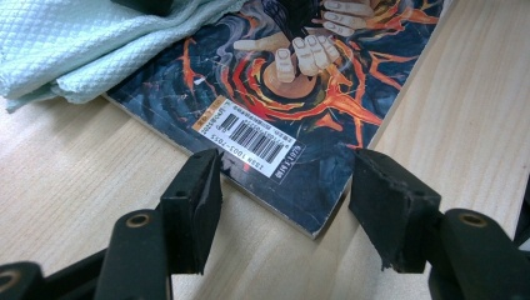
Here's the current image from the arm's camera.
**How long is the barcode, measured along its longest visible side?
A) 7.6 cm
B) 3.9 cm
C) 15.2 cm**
B

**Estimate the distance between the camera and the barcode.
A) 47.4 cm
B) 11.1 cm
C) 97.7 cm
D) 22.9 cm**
B

